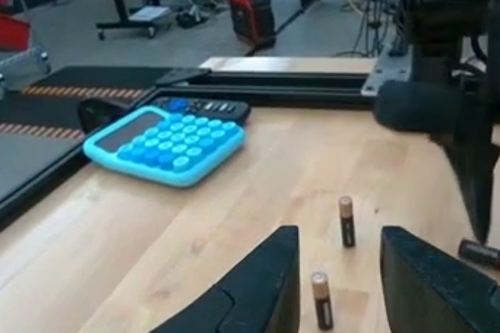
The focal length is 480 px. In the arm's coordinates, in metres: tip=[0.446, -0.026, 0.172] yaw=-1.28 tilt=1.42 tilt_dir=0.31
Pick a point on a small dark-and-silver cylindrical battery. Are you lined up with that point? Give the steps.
Small dark-and-silver cylindrical battery: at (319, 278)
Where the gripper would land if lowered vertically: below the image
Gap right in the image ~ -0.016 m
Gap up in the image ~ 0.134 m
Image right, in the arm's axes = (cos(yaw), sin(yaw)) = (cos(-1.28), sin(-1.28)) = (0.287, -0.958)
Image up, in the arm's axes = (-sin(yaw), cos(yaw)) = (0.958, 0.287)
Move = gap right * image right + gap up * image up = -0.016 * (0.287, -0.958) + 0.134 * (0.958, 0.287) = (0.124, 0.054) m
New position = tip + move = (0.446, -0.026) + (0.124, 0.054) = (0.570, 0.028) m
Length of the move = sqrt(0.124**2 + 0.054**2) = 0.135 m
Lined up (within 0.02 m)? 0.135 >= 0.02, so no
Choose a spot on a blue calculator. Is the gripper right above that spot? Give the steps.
Blue calculator: at (163, 146)
Where the gripper would land if lowered vertically: below the image
Gap right in the image ~ -0.174 m
Gap up in the image ~ 0.354 m
Image right, in the arm's axes = (cos(yaw), sin(yaw)) = (cos(-1.28), sin(-1.28)) = (0.287, -0.958)
Image up, in the arm's axes = (-sin(yaw), cos(yaw)) = (0.958, 0.287)
Move = gap right * image right + gap up * image up = -0.174 * (0.287, -0.958) + 0.354 * (0.958, 0.287) = (0.289, 0.268) m
New position = tip + move = (0.446, -0.026) + (0.289, 0.268) = (0.735, 0.242) m
Length of the move = sqrt(0.289**2 + 0.268**2) = 0.394 m
Lined up (within 0.02 m)? 0.394 >= 0.02, so no
